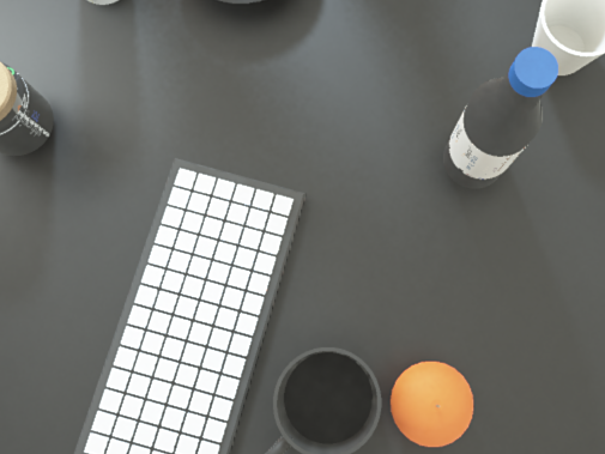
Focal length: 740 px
How far is the bottle at pixel column 500, row 120 away from the keyboard at pixel column 177, row 367? (in inches) Round it. Answer: 14
If I drew a straight line from pixel column 156, row 404 to the cup at pixel column 579, row 22, how long would it be? (in inches) Round it. Answer: 21
Need the closer of the bottle at pixel column 500, row 120 and the cup at pixel column 579, row 22 to the camera. Answer: bottle
